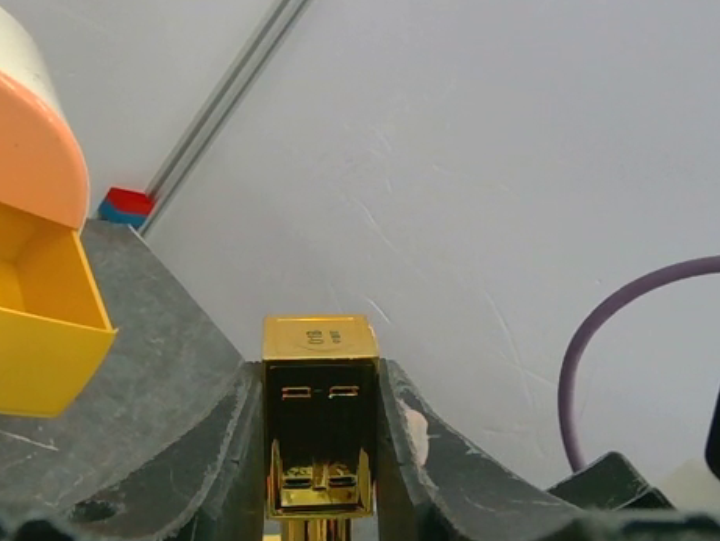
the spot at (672, 196) depth estimate	71 cm.
range to the spot at (130, 100)	83 cm.
the spot at (478, 399) distance to camera	78 cm.
larger camera distance the spot at (538, 116) or the spot at (631, 494)	The spot at (538, 116).
measured depth of the spot at (247, 17)	88 cm.
estimated 3D distance, the spot at (247, 17) to the spot at (631, 494)	81 cm.
the spot at (538, 116) to the spot at (639, 204) dist	15 cm.
the spot at (639, 204) camera distance	72 cm.
